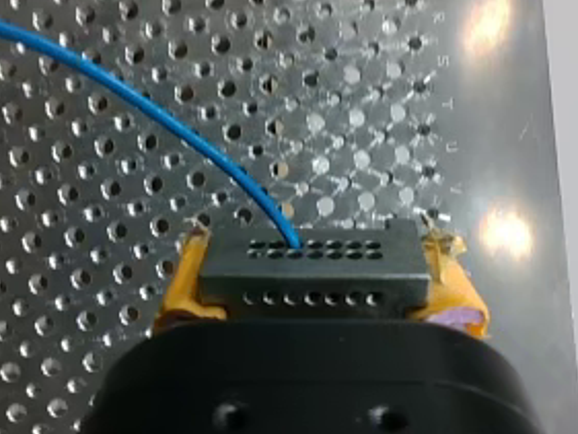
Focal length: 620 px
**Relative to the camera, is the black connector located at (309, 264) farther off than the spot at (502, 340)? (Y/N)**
N

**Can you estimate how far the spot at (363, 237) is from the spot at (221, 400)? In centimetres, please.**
It's about 5.4 cm.

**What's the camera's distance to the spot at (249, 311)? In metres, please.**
Depth: 0.114 m.

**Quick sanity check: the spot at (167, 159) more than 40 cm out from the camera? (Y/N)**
N

